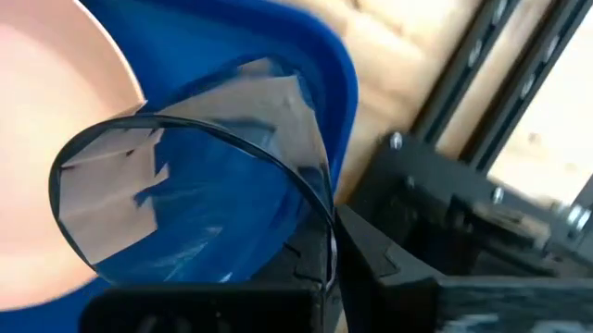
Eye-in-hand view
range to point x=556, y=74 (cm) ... 24.2
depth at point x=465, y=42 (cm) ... 23.4
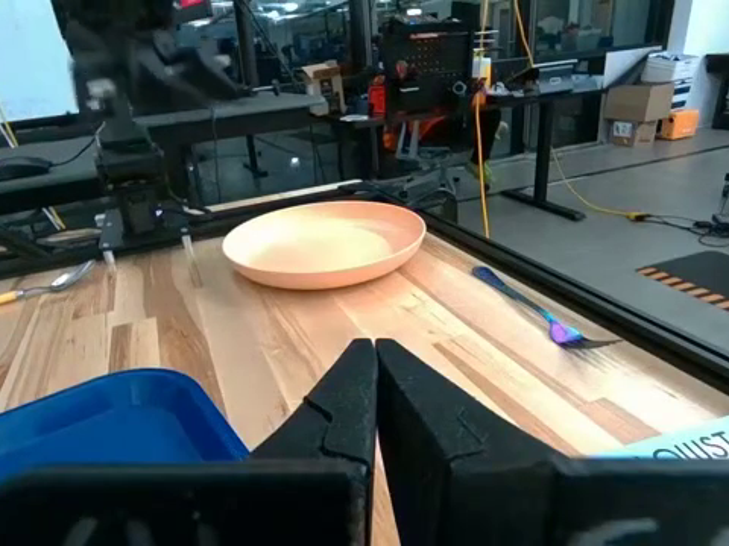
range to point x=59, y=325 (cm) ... 50.2
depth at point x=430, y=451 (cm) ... 6.6
